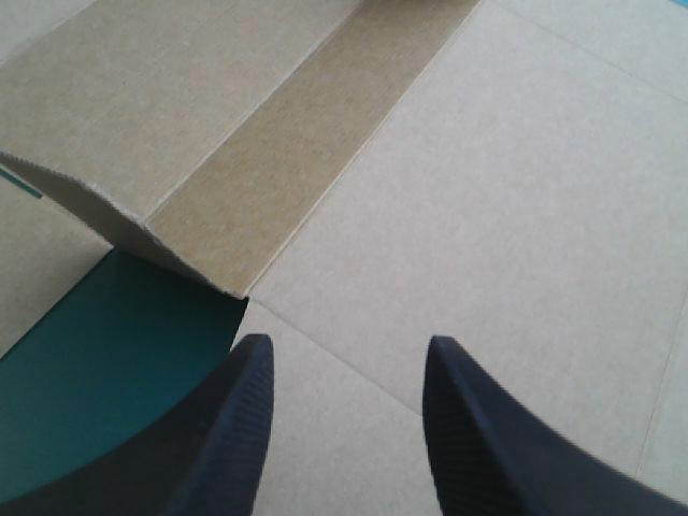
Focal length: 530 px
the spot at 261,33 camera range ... 396 mm
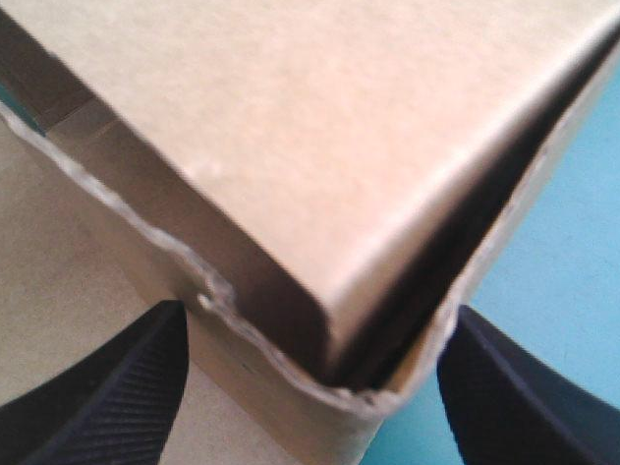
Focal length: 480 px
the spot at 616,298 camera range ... 249 mm
